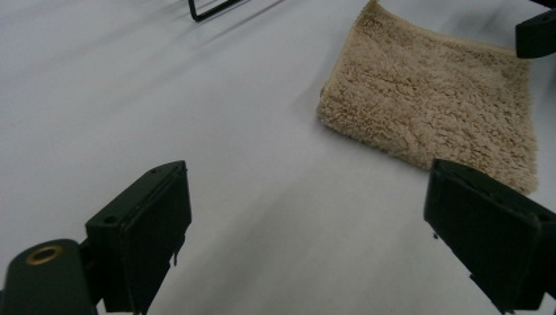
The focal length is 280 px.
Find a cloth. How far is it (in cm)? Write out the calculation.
Pixel: (434, 110)
Opposite edges: (337, 61), (534, 134)
Span in the image = √((534 − 337)² + (134 − 61)²) = 210 px
Real span ≈ 12.6 cm
Distance from the camera = focal length × real span / span in the image = 280 × 12.6 / 210 = 16.8 cm
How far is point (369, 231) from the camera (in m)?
0.14
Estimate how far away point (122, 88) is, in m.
0.18
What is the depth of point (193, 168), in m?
0.15
